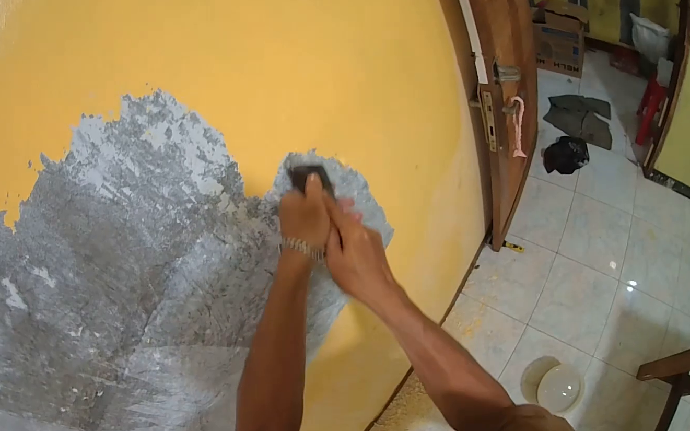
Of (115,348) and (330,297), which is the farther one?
(330,297)

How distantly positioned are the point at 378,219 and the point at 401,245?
9.21 inches

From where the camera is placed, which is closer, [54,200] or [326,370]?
[54,200]

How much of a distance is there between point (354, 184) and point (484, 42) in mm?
490

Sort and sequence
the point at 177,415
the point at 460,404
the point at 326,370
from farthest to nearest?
the point at 326,370, the point at 177,415, the point at 460,404

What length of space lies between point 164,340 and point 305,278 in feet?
0.73

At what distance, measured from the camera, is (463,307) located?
1548mm

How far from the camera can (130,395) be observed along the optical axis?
1.120 feet

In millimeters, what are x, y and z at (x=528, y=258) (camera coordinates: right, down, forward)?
(990, 224, 1516)

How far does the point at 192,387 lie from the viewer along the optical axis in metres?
0.43

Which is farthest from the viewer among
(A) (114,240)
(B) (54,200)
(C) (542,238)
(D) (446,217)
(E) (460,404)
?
(C) (542,238)

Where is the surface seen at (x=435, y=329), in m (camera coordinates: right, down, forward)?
(0.110, 0.134, 0.354)

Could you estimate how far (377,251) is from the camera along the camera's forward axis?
1.283 ft

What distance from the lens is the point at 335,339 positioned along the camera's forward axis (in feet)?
2.49

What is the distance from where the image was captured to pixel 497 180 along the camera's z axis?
1084 millimetres

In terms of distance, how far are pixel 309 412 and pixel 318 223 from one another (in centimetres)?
66.7

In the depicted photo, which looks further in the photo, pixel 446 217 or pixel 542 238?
pixel 542 238

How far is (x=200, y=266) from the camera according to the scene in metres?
0.39

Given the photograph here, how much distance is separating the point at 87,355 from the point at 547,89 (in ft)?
9.58

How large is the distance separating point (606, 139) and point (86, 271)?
266.1 cm

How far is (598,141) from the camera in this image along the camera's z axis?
66.27 inches

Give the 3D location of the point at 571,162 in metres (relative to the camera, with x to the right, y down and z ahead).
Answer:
(1.463, -0.342, 1.668)

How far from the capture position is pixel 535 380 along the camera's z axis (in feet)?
3.74
